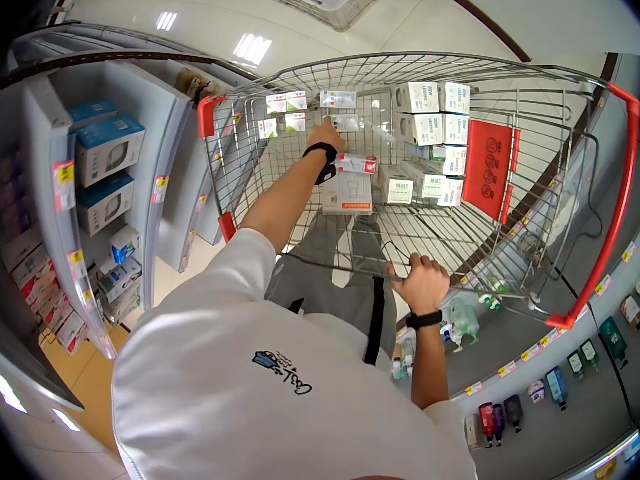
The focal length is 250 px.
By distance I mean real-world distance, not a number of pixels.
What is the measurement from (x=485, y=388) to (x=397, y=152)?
1.02 m

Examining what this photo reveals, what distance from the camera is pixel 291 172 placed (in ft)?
1.37

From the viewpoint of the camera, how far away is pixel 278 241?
369 millimetres

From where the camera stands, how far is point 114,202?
1.586ft

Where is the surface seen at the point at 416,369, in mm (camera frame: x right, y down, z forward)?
(192, 262, 419)

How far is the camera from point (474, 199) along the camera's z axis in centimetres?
54.2

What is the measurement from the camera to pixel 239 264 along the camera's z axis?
0.889ft

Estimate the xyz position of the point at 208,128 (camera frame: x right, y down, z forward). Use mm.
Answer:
(-240, -236, 447)

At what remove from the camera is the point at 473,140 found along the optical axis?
478 mm

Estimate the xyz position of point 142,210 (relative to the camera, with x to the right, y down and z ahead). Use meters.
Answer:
(-0.516, -0.085, 0.573)

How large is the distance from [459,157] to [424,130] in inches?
4.93

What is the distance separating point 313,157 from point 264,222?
0.659ft

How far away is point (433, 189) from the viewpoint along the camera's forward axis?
0.56 metres

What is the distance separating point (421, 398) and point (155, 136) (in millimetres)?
814

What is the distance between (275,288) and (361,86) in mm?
613

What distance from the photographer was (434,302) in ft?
1.46

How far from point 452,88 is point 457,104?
1.70 inches

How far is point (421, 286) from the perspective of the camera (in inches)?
17.48
